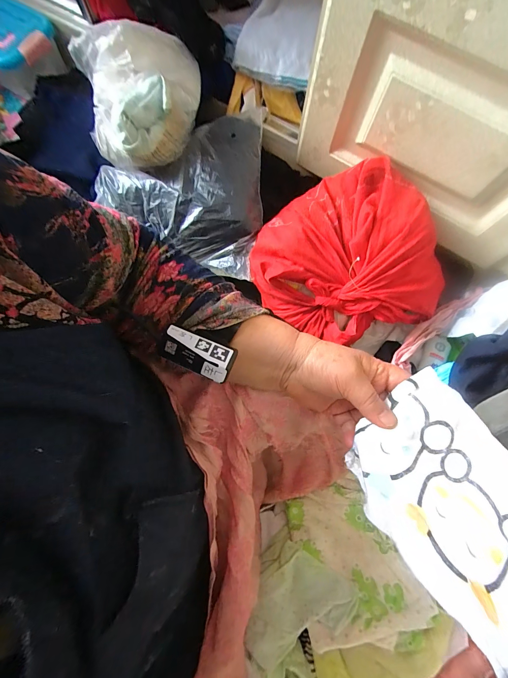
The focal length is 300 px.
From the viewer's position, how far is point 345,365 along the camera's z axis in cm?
27.5

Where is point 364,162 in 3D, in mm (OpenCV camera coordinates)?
(165, -263, 449)

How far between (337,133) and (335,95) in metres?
0.055

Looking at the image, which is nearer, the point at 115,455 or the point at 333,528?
the point at 115,455

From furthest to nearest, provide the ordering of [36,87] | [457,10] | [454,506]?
1. [36,87]
2. [457,10]
3. [454,506]

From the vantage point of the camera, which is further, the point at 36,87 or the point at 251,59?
the point at 36,87

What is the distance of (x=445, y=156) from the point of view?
40.7 centimetres

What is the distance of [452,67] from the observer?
329 millimetres

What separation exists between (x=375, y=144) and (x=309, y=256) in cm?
19.4

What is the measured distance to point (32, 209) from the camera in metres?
0.193

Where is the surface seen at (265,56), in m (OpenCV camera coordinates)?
(0.019, -0.443, 0.471)

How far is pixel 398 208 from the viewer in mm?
429

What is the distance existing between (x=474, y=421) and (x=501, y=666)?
0.164 metres

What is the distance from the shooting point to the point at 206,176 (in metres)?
0.458

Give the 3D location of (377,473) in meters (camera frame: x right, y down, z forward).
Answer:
(0.105, 0.114, 0.255)

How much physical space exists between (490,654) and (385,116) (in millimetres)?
537

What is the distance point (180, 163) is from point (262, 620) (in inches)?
24.17

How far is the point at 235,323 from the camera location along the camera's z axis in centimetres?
28.9

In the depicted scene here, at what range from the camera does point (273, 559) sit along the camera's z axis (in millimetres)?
383

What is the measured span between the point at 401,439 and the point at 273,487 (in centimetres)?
21.6

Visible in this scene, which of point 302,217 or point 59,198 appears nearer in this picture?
point 59,198

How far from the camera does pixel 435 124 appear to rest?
0.377m

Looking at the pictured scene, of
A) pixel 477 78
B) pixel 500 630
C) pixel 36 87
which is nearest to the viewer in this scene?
pixel 500 630
